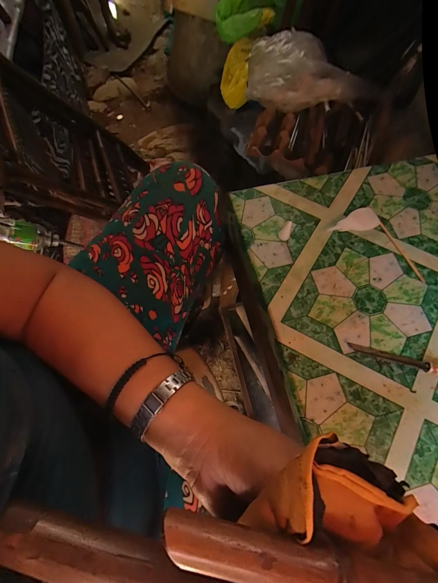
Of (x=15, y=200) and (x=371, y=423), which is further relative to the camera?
(x=15, y=200)

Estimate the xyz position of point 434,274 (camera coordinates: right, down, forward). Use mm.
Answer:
(280, -22, 344)

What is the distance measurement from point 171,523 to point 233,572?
0.114ft

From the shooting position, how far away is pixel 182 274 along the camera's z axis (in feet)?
1.25

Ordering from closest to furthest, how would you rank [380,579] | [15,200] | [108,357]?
[380,579]
[108,357]
[15,200]

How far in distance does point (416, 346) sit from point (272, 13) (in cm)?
80.6

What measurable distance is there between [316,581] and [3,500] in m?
0.17

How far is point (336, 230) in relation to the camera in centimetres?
35.2

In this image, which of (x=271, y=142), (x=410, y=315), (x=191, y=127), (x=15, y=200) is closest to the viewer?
(x=410, y=315)

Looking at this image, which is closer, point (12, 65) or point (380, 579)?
point (380, 579)

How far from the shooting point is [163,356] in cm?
22.9

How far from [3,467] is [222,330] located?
0.75 meters

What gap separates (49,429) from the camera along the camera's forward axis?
21.0cm

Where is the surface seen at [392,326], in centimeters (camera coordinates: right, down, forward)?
(21.0, 4.3, 32.1)

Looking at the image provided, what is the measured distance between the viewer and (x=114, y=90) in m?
1.20

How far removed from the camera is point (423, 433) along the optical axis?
0.28 m

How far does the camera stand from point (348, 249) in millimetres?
352

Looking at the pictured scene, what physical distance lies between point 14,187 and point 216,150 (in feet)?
2.19

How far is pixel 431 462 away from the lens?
0.898 feet

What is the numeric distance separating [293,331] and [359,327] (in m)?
0.08

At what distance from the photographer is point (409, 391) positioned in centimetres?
29.6

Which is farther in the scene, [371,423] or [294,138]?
[294,138]

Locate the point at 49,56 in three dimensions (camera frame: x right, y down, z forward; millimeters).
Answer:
(-569, -789, 887)
